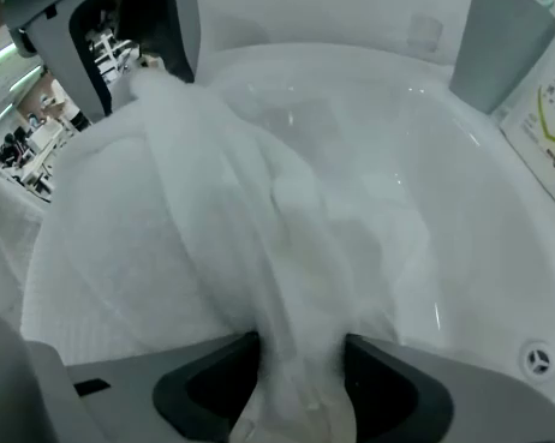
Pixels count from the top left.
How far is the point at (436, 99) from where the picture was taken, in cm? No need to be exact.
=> 11 centimetres
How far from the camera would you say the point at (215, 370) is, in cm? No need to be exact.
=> 5 centimetres
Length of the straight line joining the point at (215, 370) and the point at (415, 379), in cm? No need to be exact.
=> 7 centimetres
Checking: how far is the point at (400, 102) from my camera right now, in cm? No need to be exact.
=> 13 centimetres
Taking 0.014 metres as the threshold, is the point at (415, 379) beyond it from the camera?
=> yep
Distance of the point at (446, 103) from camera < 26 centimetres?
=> yep
